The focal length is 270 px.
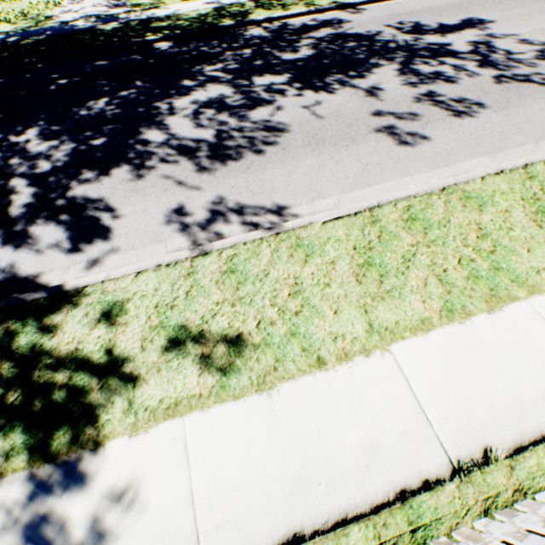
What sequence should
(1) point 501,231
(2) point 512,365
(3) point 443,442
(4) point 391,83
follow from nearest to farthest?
1. (3) point 443,442
2. (2) point 512,365
3. (1) point 501,231
4. (4) point 391,83

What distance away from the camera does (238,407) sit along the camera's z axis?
2715mm

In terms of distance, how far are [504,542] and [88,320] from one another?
452 cm

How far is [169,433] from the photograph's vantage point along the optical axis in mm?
2629

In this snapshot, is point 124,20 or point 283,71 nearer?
point 283,71

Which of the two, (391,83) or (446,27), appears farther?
(446,27)

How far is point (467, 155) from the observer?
4777mm

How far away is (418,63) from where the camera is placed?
677 centimetres

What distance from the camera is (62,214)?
4.55 metres

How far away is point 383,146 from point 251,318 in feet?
13.4

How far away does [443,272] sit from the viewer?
3.40 m

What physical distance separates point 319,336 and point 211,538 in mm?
1953

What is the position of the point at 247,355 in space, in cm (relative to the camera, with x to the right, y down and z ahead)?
(-28, 91, 298)

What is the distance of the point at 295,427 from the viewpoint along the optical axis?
2592 mm

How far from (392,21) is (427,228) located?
865cm

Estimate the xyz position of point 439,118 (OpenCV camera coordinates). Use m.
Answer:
(3.33, -3.06, 5.43)

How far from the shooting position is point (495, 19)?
803cm

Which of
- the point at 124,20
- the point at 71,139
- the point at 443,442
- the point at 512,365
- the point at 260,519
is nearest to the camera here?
the point at 260,519

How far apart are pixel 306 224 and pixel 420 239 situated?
156 centimetres

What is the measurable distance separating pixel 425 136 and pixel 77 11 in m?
14.7

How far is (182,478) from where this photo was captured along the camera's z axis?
243cm

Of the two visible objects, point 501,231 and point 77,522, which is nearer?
point 77,522

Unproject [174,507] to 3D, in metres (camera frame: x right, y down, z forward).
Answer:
(-0.83, 2.00, 2.33)
